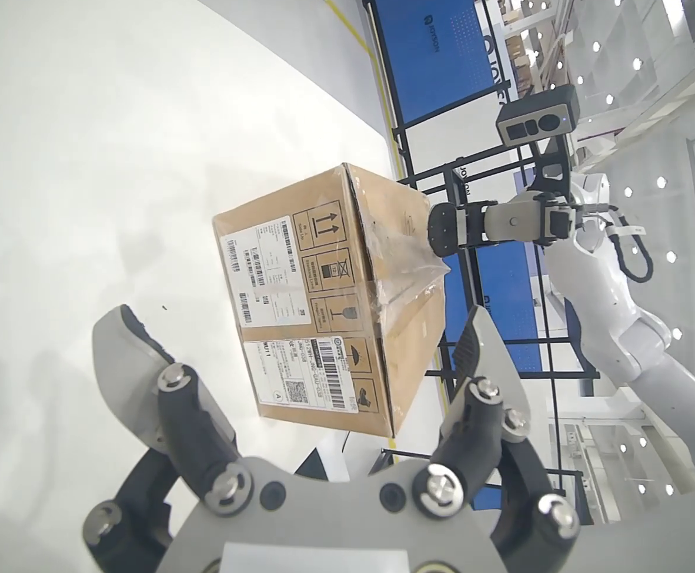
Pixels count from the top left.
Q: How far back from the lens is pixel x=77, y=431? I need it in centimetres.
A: 17.0 cm
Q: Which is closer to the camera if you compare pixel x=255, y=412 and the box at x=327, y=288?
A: the box at x=327, y=288
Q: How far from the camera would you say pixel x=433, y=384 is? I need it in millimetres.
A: 3142 mm
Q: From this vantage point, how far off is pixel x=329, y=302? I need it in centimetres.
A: 24.8 cm
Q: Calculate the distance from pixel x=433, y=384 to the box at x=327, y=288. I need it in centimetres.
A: 324.8 cm
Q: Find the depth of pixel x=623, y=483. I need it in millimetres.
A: 3446 mm
